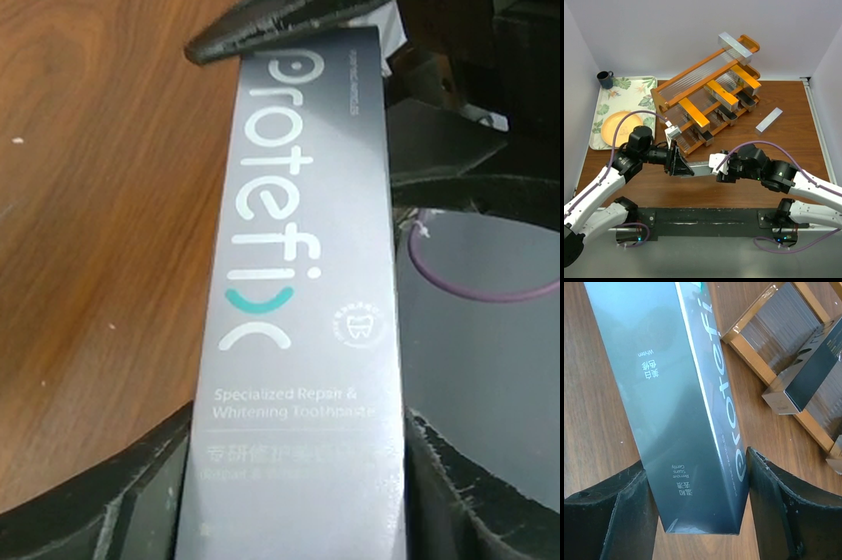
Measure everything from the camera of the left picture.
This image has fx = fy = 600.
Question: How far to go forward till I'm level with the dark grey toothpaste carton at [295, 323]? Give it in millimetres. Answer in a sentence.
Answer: Along the tool axis, the dark grey toothpaste carton at [295, 323] sits beyond the tool tip by 5 millimetres.

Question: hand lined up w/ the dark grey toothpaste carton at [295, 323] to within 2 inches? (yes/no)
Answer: Yes.

